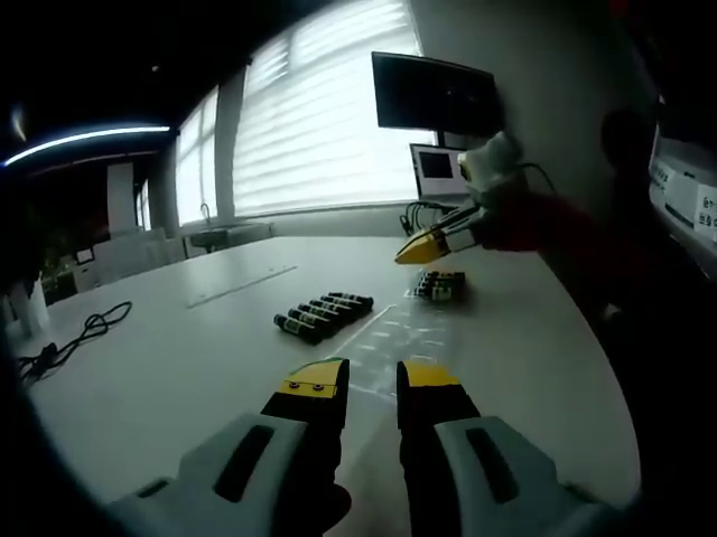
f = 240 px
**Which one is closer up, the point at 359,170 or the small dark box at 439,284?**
That's the small dark box at 439,284.

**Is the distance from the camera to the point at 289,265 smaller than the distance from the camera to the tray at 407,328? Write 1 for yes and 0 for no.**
0

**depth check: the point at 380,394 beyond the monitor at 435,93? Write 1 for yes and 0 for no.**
0

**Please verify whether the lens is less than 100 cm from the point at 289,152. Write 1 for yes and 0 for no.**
0

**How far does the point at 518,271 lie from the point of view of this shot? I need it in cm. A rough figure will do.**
Its depth is about 42 cm.

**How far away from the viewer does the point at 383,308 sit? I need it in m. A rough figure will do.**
Depth: 0.34 m.

